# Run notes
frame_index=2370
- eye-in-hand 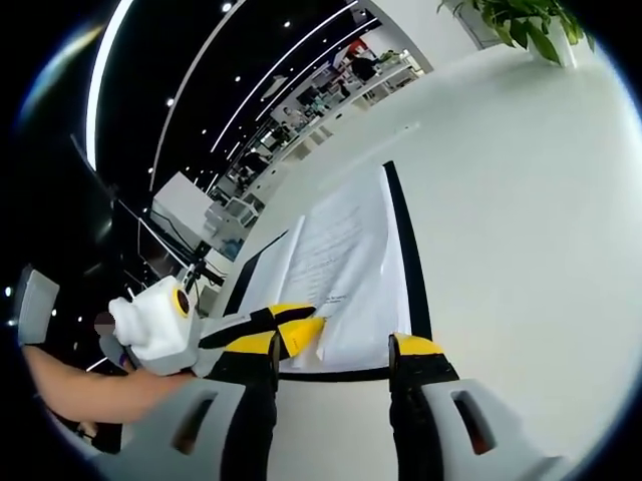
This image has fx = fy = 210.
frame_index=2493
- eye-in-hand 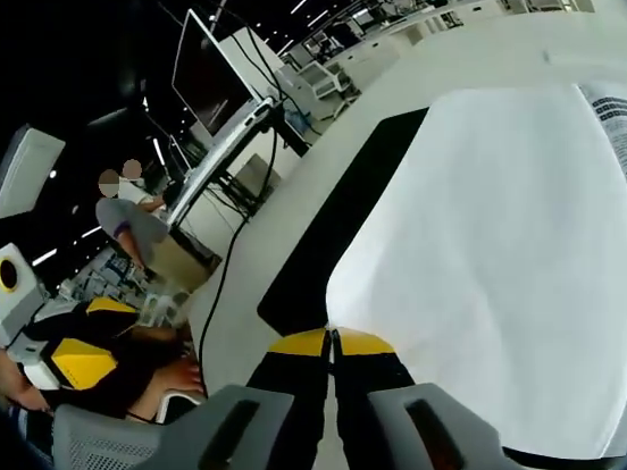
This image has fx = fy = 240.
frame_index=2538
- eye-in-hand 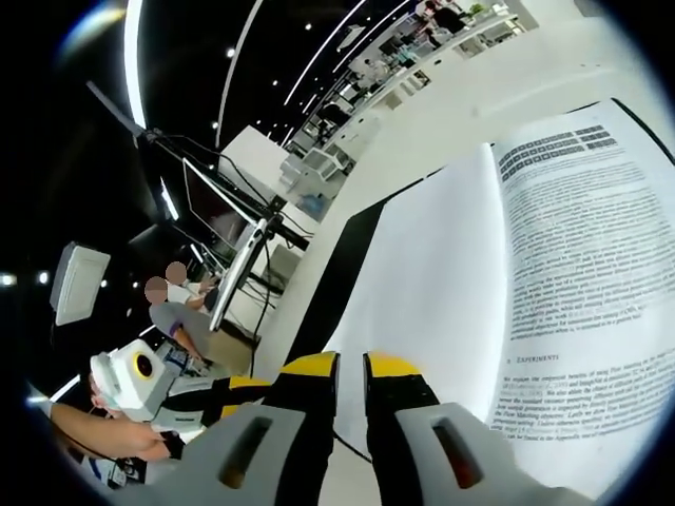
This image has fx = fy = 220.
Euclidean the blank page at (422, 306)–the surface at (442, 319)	2.5 centimetres
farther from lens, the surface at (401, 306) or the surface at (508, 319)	the surface at (401, 306)
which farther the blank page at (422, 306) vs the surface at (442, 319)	the blank page at (422, 306)
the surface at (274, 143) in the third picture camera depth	404.5 centimetres
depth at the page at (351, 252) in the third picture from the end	24.1 centimetres
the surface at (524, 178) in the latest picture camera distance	12.5 centimetres
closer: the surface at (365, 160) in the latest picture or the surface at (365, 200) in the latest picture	the surface at (365, 200) in the latest picture
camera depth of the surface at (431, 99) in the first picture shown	39.5 centimetres
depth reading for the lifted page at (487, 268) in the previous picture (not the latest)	10.5 centimetres
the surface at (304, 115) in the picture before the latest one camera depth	351.9 centimetres
